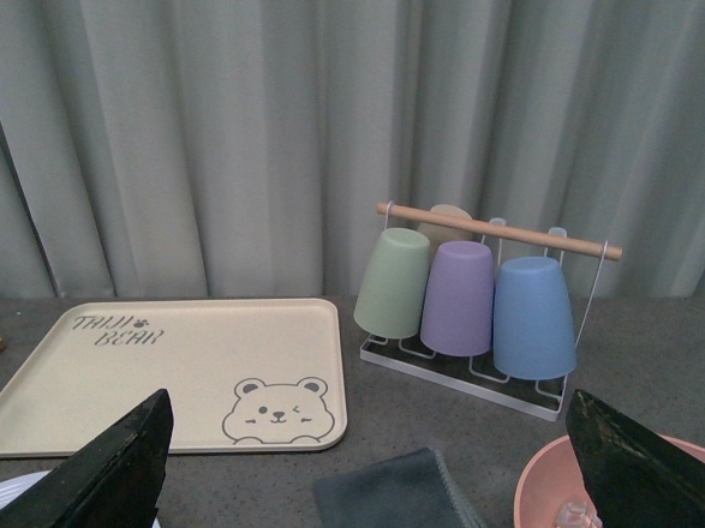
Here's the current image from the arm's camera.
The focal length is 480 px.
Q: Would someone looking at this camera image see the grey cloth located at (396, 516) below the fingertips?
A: Yes.
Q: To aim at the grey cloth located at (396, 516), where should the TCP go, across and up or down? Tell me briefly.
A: Roughly 0.054 meters to the right and 0.287 meters down.
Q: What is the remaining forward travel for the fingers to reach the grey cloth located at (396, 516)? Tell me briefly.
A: About 0.173 meters, forward only.
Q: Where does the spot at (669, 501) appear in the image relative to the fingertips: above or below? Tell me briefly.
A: The spot at (669, 501) appears below the fingertips in the image.
